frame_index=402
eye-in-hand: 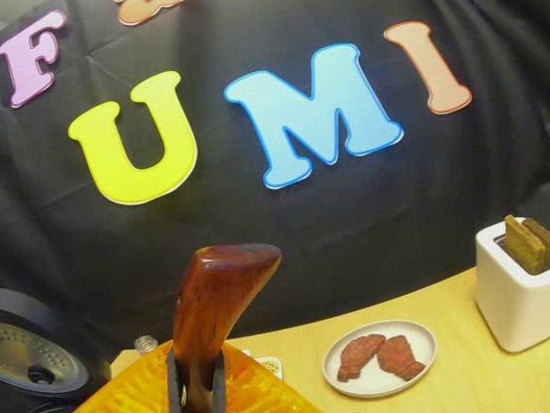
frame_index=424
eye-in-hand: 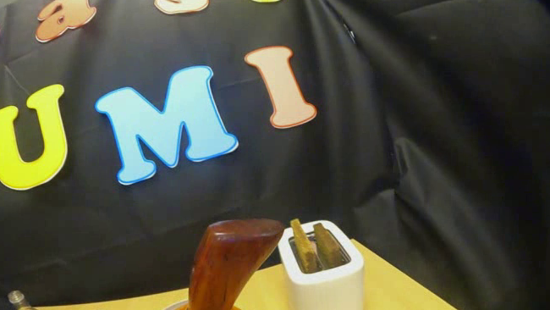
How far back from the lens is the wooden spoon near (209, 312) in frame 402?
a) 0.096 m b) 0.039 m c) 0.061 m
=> a
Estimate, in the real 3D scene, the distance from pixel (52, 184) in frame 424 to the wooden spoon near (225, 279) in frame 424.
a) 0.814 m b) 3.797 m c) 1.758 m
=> a
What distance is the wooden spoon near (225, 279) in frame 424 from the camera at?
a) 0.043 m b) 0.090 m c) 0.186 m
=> b
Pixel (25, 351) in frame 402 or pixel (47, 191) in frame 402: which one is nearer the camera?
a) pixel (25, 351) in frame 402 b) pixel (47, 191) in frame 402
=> a
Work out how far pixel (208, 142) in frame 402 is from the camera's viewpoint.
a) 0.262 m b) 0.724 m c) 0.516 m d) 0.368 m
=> b
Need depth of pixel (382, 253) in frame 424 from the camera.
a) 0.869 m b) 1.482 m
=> a
